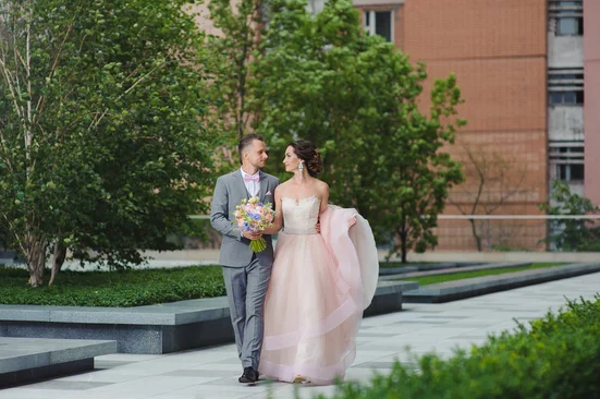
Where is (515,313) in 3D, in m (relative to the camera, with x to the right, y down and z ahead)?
(3.48, 1.84, 18.88)

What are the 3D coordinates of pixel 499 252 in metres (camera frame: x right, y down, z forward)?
(6.97, 1.85, 40.90)

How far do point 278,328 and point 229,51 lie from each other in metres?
19.7

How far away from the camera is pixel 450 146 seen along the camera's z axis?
46929mm

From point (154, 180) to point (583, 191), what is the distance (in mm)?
31391

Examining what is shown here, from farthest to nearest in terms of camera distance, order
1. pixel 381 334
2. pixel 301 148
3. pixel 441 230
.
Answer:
pixel 441 230
pixel 381 334
pixel 301 148

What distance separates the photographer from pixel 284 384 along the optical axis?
10310mm

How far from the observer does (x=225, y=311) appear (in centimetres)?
1368

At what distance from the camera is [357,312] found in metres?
10.6

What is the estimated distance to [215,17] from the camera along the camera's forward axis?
29.8 metres

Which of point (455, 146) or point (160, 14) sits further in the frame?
point (455, 146)

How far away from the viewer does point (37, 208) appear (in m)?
15.1

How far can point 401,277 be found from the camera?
2680 cm

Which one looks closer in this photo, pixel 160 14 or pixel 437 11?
pixel 160 14

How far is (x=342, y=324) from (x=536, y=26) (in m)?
38.2

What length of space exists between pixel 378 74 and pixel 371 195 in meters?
3.27

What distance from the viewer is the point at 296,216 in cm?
1067

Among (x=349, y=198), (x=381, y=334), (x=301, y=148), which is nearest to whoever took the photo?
(x=301, y=148)

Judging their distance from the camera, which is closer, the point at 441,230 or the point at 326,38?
the point at 326,38

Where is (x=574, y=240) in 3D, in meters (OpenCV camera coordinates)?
(9.58, 1.43, 40.81)

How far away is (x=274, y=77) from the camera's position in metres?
29.0

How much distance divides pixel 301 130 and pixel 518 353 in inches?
912

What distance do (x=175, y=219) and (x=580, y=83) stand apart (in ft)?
101
